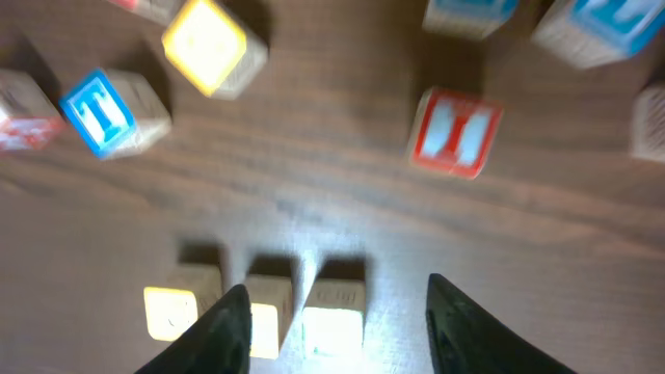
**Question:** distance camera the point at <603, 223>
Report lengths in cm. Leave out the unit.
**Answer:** 16.6

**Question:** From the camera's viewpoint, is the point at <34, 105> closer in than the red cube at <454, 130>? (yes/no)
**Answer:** no

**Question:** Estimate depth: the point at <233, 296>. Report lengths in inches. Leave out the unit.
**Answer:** 3.3

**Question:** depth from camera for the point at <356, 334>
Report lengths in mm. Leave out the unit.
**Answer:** 164

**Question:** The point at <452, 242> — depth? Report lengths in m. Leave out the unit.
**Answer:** 0.180

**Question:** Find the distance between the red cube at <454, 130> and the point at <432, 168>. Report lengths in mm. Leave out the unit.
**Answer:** 37

